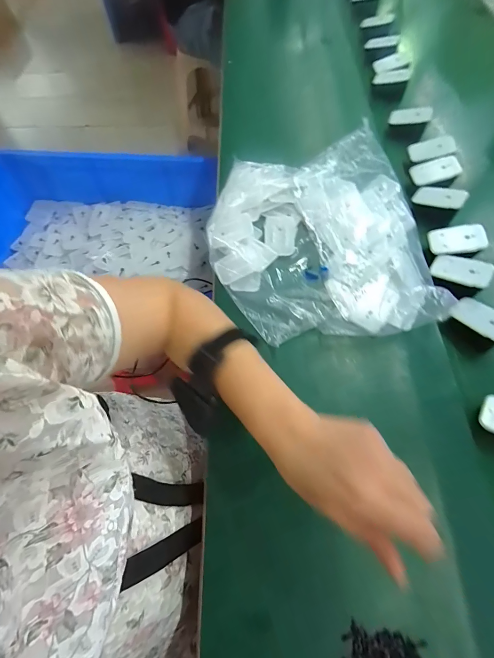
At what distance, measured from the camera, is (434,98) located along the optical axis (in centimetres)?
116.1

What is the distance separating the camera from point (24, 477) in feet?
0.559

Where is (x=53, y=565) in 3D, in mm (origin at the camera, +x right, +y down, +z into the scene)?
(-118, 144, 186)

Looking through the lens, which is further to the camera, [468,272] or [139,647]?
[468,272]

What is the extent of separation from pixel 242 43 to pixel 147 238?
869 mm

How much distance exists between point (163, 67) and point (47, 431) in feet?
6.192

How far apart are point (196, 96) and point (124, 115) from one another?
16.33 inches

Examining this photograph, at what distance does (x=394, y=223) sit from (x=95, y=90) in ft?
6.293

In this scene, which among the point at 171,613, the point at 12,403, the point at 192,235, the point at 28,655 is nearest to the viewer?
the point at 12,403

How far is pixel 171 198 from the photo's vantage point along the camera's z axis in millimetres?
812

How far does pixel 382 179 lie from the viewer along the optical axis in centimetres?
46.4

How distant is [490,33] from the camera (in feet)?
3.069

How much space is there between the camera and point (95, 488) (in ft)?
0.678

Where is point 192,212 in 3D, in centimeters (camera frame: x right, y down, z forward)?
(-14.2, -30.5, 79.7)

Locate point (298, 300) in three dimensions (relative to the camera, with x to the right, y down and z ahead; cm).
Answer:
(6.7, -3.7, 39.6)

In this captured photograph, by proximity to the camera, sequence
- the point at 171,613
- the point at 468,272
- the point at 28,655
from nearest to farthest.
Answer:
the point at 28,655
the point at 171,613
the point at 468,272

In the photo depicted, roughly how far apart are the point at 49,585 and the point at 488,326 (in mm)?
468

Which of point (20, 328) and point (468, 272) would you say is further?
point (468, 272)

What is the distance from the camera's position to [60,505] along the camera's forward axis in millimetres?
188

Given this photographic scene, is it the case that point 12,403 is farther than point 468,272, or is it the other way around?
point 468,272

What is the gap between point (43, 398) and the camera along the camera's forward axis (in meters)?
0.168

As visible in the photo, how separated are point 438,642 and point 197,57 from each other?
1.719 metres

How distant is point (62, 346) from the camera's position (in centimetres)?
19.1
